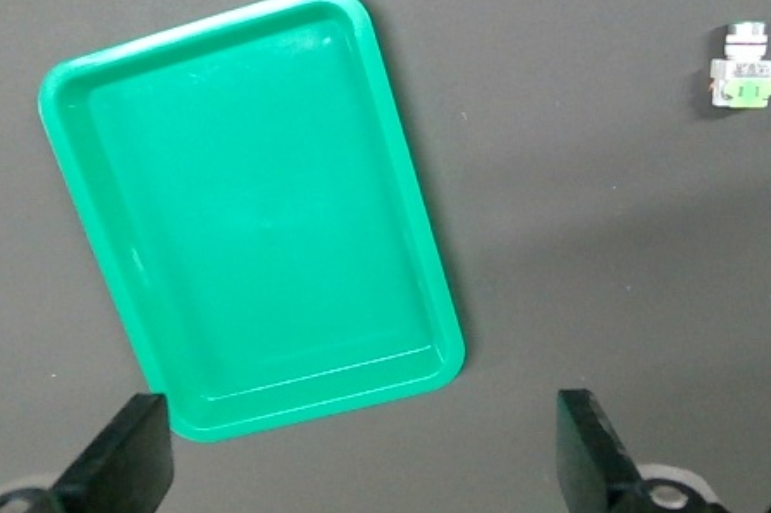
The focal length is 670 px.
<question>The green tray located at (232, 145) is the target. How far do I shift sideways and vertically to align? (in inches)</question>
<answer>left: 5.2 in and up: 2.3 in</answer>
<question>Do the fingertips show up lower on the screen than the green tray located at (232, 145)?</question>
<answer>yes</answer>
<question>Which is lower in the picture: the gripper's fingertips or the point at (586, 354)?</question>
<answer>the gripper's fingertips</answer>
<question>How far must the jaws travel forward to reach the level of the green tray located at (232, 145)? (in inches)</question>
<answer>roughly 14.9 in</answer>
